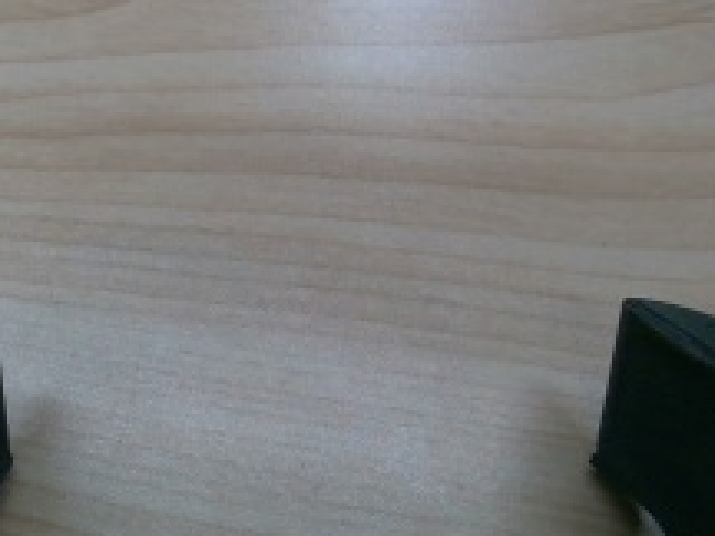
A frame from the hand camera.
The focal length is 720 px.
Camera distance of the point at (87, 349)? A rough figure will do.

4 inches

Camera distance of the point at (382, 210)?
A: 5 inches B: 8 inches C: 3 inches

A

Camera distance of the point at (117, 491)?
A: 8 inches B: 16 inches C: 4 inches D: 32 inches

C

Camera distance of the point at (633, 375)?
A: 2 inches B: 4 inches C: 6 inches

B

